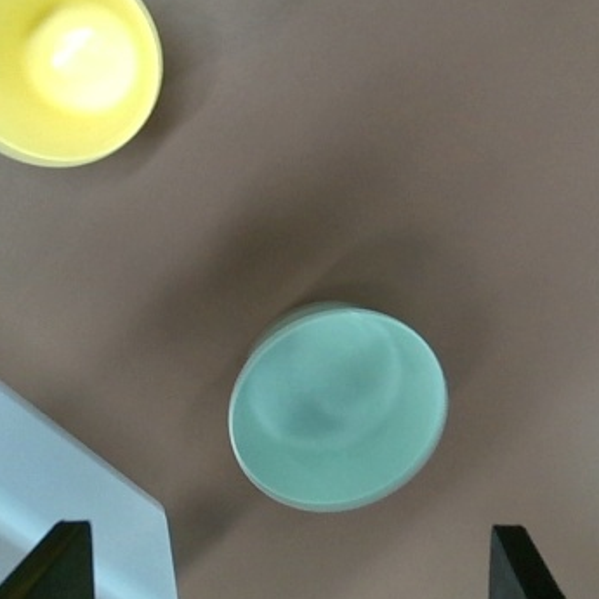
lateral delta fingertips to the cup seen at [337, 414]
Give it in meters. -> Should be 0.010 m right.
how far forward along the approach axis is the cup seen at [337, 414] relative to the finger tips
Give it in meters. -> It's 0.247 m.
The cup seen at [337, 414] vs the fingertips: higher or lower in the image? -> In the image, the cup seen at [337, 414] appears higher than the fingertips.
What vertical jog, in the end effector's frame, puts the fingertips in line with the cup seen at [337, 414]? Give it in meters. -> It's 0.041 m down.
